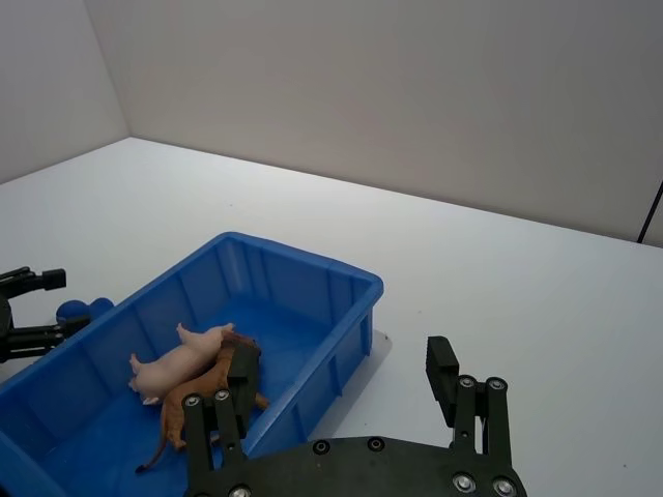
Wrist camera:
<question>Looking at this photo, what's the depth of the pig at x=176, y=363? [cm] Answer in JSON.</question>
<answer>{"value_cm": 31.8}</answer>
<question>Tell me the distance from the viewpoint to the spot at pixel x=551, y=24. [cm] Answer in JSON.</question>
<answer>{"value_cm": 40.2}</answer>
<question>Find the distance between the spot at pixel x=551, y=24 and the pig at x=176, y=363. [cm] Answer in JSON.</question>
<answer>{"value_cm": 47.1}</answer>
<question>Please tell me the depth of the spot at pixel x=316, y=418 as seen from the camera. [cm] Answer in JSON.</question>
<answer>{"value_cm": 29.8}</answer>
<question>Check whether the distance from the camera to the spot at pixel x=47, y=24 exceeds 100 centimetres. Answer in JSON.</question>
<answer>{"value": false}</answer>
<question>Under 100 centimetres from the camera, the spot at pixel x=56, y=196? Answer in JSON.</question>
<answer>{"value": true}</answer>
